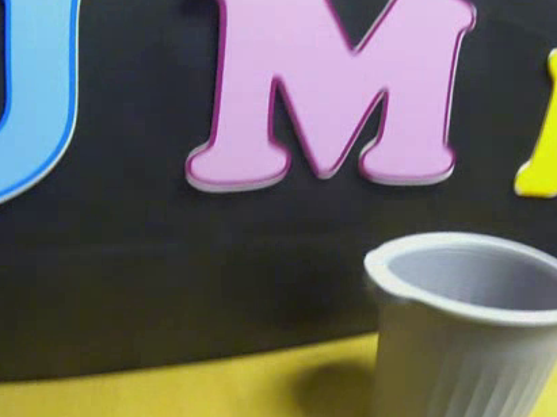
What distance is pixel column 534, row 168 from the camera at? It's about 21.9 in away.
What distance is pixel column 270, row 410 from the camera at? It's about 18.5 in away.
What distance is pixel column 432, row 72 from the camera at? It's about 17.9 in away.
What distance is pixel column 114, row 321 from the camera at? It's about 18.6 in away.
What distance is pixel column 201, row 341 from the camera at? It's about 20.6 in away.
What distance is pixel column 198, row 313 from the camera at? It's about 19.8 in away.
